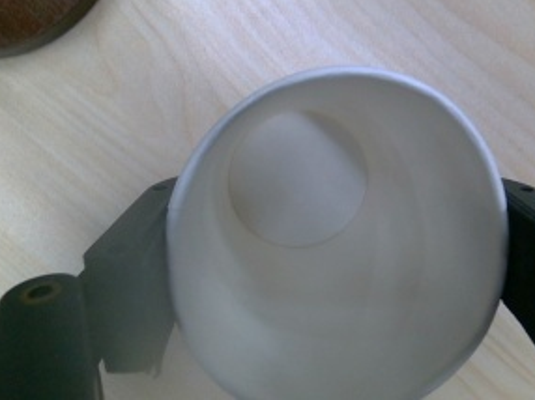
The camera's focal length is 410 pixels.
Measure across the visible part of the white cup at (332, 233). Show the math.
Actual span ≈ 6.6 cm
Opposite edges: (169, 233), (506, 233)
Span in the image = 506 − 169 = 337 px
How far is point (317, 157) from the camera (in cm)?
15.6
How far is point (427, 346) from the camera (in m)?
0.085
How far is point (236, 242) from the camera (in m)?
0.132
